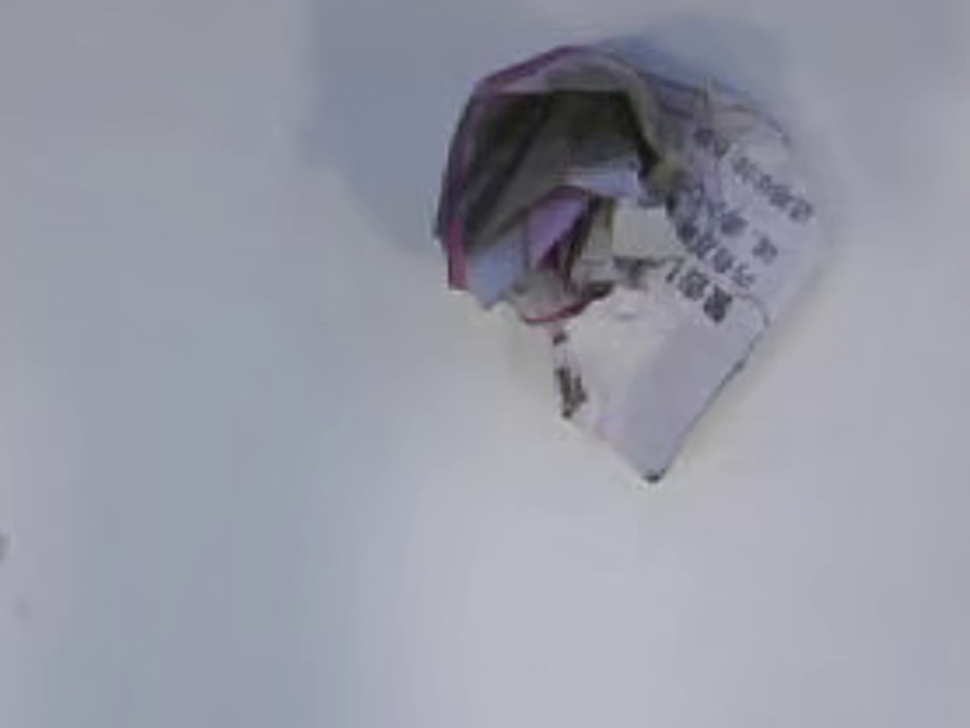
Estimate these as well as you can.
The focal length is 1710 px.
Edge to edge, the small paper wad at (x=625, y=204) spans 5.0 cm.
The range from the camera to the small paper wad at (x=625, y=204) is 20.4 cm.
